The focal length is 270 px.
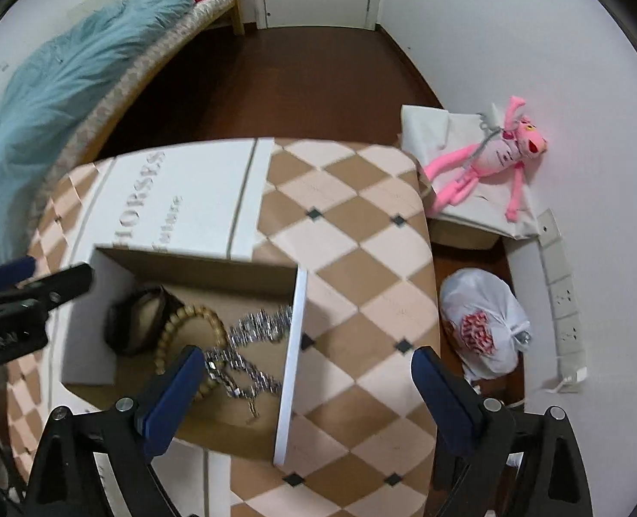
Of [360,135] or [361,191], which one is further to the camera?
[360,135]

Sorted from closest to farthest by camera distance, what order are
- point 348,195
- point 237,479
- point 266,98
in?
point 237,479
point 348,195
point 266,98

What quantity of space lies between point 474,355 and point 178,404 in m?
0.611

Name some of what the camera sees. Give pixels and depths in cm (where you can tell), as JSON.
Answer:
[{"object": "open cardboard box", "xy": [292, 360], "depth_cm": 13.3}, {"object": "pink plush toy", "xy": [495, 154], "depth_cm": 52.7}, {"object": "wooden bead bracelet", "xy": [193, 326]}, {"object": "checked tablecloth", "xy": [352, 249], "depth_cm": 23.9}, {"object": "white plastic bag", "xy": [482, 326], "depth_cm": 47.0}, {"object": "silver chain", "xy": [249, 348]}]

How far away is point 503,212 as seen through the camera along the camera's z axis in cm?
56.9

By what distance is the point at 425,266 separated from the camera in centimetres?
23.5

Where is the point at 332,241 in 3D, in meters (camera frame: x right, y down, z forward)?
(0.013, -0.016, 0.242)

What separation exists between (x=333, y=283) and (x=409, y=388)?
11.1cm

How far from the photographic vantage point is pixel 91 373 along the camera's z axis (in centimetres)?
14.6

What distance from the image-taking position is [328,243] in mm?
241

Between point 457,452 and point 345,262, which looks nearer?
point 457,452

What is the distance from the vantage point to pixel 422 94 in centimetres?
109.2

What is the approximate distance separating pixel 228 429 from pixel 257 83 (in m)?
1.389

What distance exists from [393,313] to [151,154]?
35.0 centimetres

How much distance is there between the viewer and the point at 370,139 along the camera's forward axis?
94.0cm

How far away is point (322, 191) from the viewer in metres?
0.264

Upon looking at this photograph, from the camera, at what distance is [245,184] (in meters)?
0.265

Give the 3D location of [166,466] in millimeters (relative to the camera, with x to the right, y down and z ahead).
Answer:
(-133, 182, 150)
